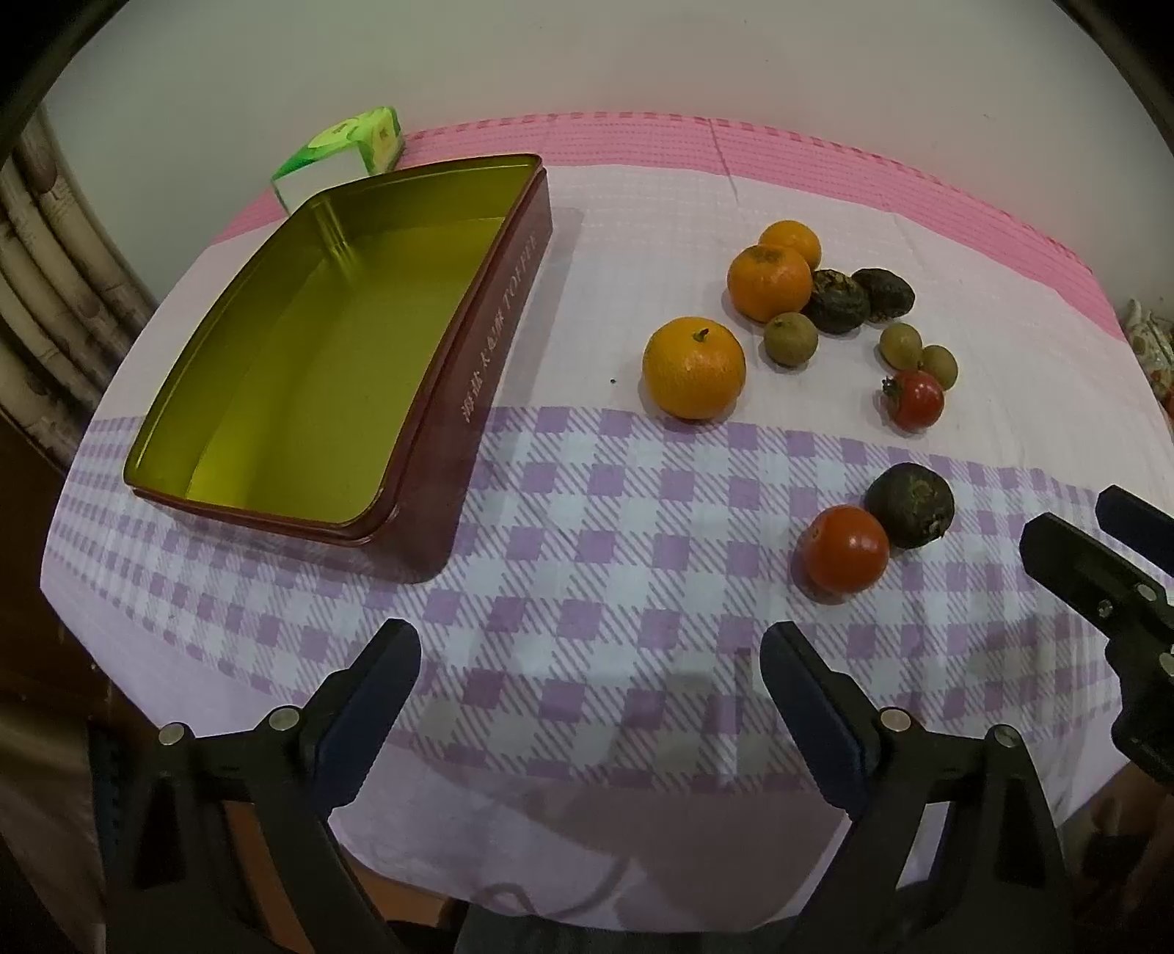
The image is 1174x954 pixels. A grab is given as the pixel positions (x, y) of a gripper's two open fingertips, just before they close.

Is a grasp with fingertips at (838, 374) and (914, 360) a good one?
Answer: No

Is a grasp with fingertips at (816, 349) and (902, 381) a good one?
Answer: No

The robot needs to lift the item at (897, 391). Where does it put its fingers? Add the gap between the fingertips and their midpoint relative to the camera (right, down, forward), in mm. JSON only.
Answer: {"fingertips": [[850, 387], [955, 429]], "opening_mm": 63, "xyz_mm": [148, -41, 171]}

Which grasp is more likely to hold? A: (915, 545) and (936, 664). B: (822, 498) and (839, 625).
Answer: B

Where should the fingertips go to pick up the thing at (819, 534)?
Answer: [[795, 498], [872, 619]]

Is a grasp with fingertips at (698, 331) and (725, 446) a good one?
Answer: Yes

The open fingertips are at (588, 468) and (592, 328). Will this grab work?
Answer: No

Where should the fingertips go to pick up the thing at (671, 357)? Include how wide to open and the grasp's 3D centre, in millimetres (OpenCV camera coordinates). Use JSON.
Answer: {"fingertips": [[617, 368], [764, 401]], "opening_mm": 62, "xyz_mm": [41, -46, 177]}

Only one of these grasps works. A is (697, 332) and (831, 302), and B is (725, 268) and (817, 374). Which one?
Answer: B

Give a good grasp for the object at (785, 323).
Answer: [[700, 274], [847, 351]]

